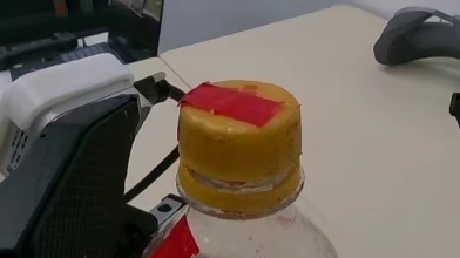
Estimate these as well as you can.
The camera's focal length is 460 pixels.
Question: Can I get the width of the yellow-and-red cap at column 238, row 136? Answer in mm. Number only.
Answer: 26

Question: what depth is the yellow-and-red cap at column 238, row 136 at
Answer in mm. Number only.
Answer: 90

